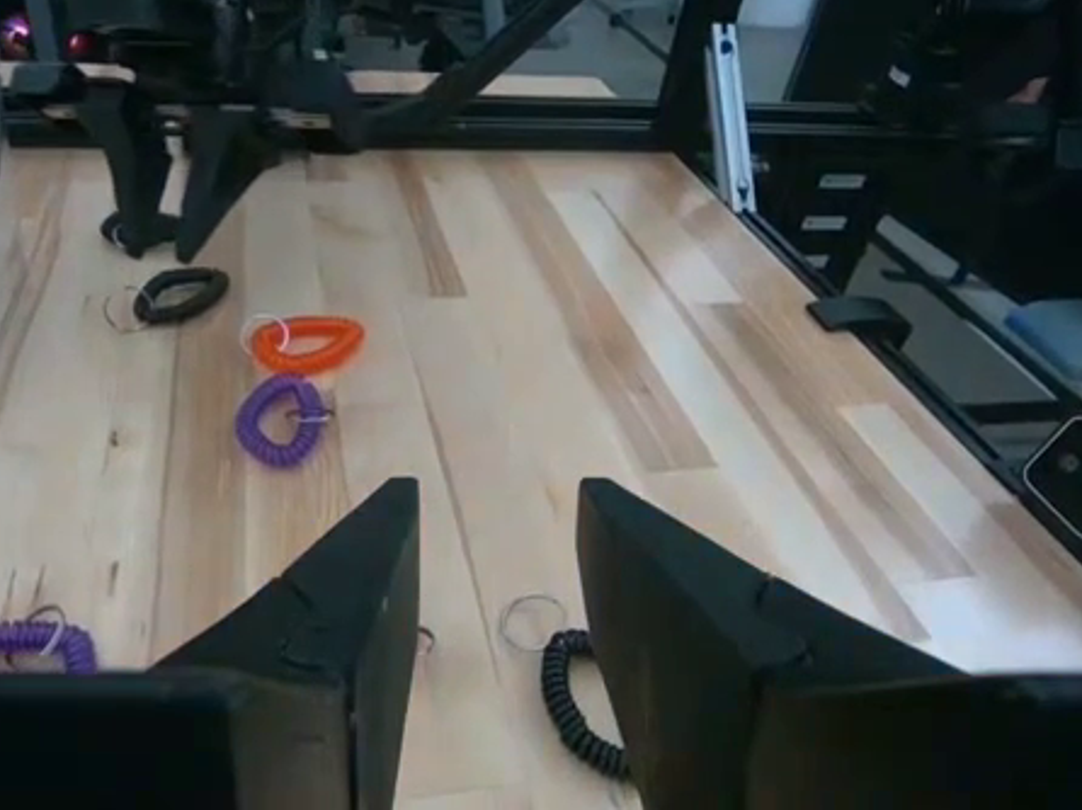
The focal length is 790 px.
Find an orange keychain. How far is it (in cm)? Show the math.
Pixel: (321, 360)
Edge pixels: (253, 345), (360, 345)
Span in pixels = 360 − 253 = 107 px
Real span ≈ 5.7 cm
Depth = focal length × real span ÷ span in pixels = 790 × 5.7 ÷ 107 = 42.1 cm
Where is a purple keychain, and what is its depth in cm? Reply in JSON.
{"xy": [277, 454], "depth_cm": 36.0}
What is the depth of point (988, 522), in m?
0.368
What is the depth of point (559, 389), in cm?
41.9
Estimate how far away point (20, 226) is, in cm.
50.2
